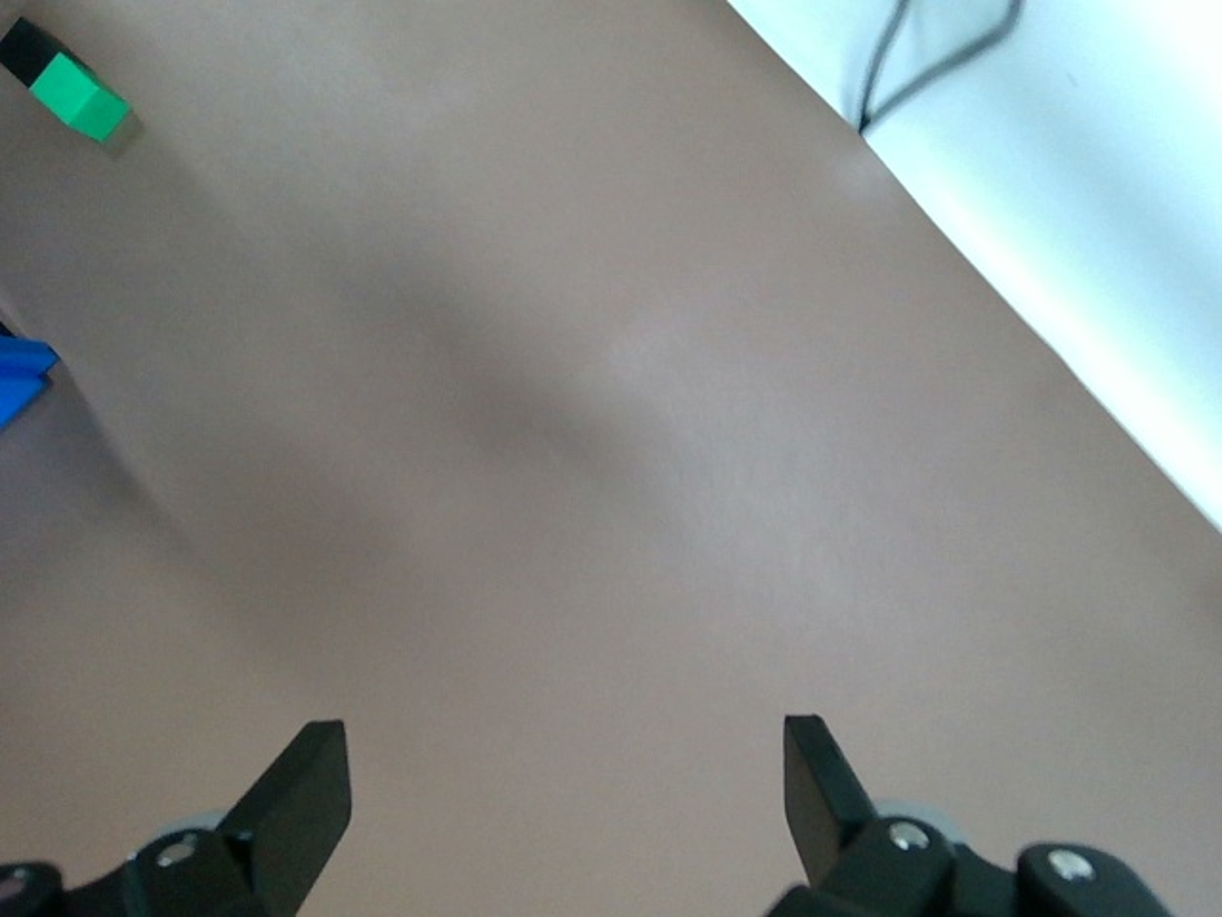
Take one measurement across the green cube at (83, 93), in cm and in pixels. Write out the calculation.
Physical span ~ 3.5 cm
Edges: (63, 119), (96, 79)
Apparent span = sqrt((96 - 63)**2 + (119 - 79)**2) = 52 px
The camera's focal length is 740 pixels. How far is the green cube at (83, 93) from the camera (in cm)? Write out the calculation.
Depth = focal length * physical span / apparent span = 740 * 3.5 / 52 = 49.8 cm
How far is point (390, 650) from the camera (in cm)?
56.0
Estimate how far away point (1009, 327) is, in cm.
52.6
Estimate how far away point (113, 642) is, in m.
0.569
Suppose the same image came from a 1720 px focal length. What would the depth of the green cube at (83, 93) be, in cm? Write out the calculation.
Depth = focal length * physical span / apparent span = 1720 * 3.5 / 52 = 115.8 cm
